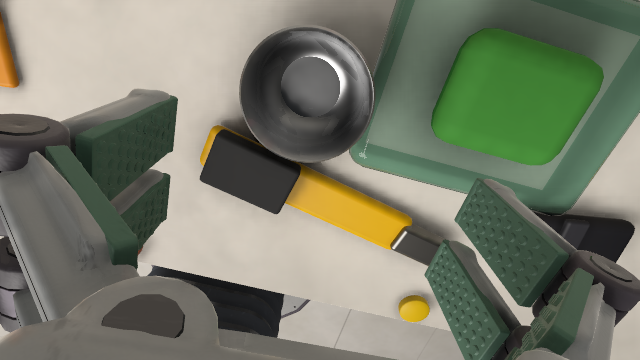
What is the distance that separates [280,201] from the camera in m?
0.30

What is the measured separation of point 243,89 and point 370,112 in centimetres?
9.5

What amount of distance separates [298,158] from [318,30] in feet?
0.31

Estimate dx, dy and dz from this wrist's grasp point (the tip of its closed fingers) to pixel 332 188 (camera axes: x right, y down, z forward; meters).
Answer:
(0.013, 0.001, 0.187)

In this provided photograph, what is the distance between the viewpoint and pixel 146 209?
0.359 ft

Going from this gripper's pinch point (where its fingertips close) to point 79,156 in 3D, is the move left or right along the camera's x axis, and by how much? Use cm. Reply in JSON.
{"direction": "left", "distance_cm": 5.2}

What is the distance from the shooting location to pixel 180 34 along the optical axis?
0.899 ft

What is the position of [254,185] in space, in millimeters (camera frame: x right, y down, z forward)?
(-59, 5, 296)

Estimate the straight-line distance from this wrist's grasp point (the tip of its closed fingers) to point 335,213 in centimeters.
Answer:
20.1

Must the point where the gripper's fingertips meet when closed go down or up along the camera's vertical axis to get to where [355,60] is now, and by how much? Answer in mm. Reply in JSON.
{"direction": "up", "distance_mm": 95}

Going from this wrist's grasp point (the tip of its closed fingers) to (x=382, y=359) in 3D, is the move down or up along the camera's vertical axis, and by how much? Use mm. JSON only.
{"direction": "down", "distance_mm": 18}

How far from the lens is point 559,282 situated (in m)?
0.09

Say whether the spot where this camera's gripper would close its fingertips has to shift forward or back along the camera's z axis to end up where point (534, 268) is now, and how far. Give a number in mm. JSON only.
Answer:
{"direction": "back", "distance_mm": 39}

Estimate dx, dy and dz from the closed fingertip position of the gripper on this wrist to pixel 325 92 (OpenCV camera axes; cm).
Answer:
(0.6, -8.3, 15.6)

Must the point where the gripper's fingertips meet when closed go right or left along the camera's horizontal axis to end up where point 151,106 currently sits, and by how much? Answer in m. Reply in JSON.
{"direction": "left", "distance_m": 0.049}

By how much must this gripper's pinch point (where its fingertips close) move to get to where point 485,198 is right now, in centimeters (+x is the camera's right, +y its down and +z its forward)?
(6.1, 0.0, -1.1)

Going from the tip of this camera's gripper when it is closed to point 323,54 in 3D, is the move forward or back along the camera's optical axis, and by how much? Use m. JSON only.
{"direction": "forward", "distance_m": 0.139}

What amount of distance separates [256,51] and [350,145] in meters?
0.10

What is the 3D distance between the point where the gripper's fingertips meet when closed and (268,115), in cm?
16.7

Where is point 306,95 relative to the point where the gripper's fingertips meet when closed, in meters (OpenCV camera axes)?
(-0.011, -0.081, 0.157)
